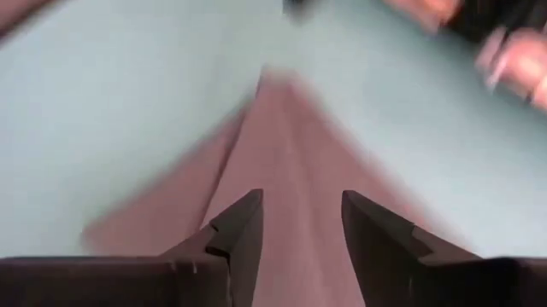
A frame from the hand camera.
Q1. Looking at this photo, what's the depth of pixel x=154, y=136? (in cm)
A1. 26.6 cm from the camera.

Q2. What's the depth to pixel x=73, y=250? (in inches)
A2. Roughly 8.4 in from the viewpoint.

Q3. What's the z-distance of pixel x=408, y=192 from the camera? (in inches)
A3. 12.1 in, roughly.

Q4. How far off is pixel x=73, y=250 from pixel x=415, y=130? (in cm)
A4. I get 37.4 cm.

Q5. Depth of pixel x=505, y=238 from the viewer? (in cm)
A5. 32.2 cm from the camera.

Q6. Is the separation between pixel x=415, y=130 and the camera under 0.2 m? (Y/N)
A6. N

